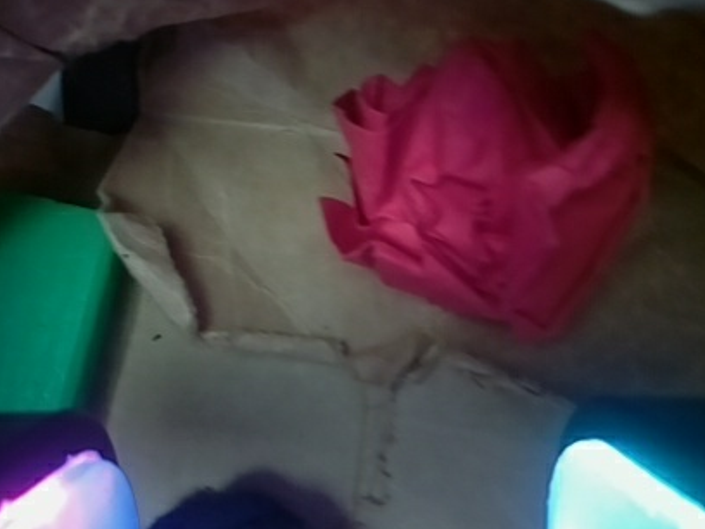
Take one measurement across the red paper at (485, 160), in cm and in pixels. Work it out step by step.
Physical size ≈ 4.5 cm
Edges: (481, 321), (489, 41)
Size in pixels = √((489 − 481)² + (321 − 41)²) = 280 px
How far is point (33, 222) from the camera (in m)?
0.114
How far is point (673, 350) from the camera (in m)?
0.108
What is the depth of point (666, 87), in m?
0.109
